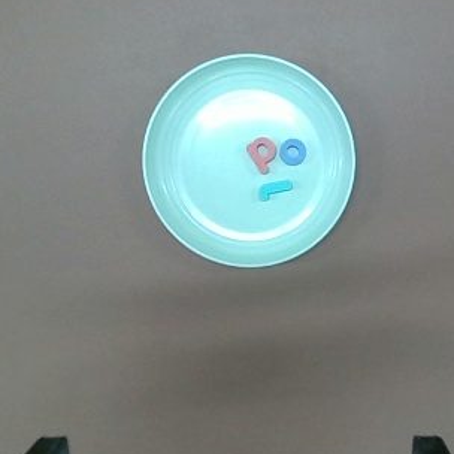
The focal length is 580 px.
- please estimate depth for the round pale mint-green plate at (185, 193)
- About 55.8cm.
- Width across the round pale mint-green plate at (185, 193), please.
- About 19.9cm.
